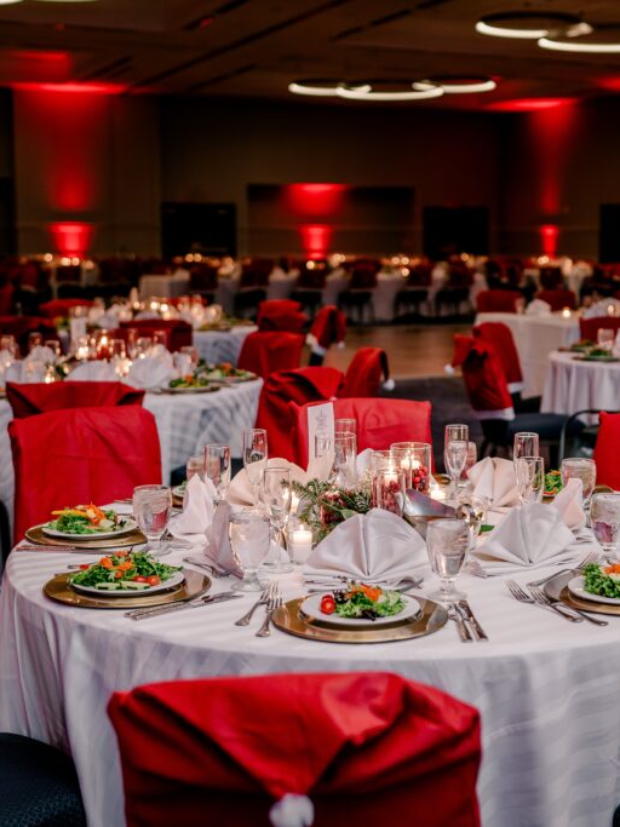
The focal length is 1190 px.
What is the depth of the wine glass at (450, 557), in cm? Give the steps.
Edge pixels: (447, 518), (447, 606)
Real span ≈ 16.4 cm
Span in the image = 606 - 518 = 88 px
Depth = focal length · real span / span in the image = 1190 · 16.4 / 88 = 221.8 cm
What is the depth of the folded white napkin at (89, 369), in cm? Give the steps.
Edge pixels: (66, 376), (117, 376)
Real span ≈ 24.1 cm
Span in the image = 117 - 66 = 51 px
Depth = focal length · real span / span in the image = 1190 · 24.1 / 51 = 562.3 cm
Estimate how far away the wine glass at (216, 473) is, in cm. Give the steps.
Edge pixels: (217, 445), (217, 502)
Real span ≈ 14.2 cm
Span in the image = 502 - 445 = 57 px
Depth = focal length · real span / span in the image = 1190 · 14.2 / 57 = 296.5 cm
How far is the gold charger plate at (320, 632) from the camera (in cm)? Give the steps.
Edge pixels: (271, 620), (447, 622)
Real span ≈ 32.0 cm
Span in the image = √((447 - 271)² + (622 - 620)²) = 176 px
Depth = focal length · real span / span in the image = 1190 · 32.0 / 176 = 216.4 cm
